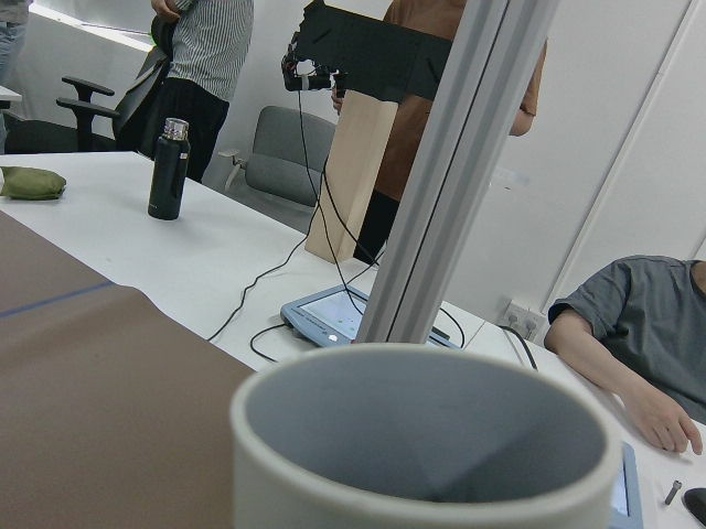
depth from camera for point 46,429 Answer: ~0.45 m.
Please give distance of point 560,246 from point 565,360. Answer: ~1.24 m.
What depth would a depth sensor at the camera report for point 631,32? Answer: ~1.93 m.
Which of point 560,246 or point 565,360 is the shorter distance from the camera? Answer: Point 565,360.
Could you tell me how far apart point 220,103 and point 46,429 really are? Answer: ~2.10 m.
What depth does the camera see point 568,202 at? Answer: ~2.17 m.
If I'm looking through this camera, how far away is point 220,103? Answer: ~2.33 m.
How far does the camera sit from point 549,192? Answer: ~2.19 m.
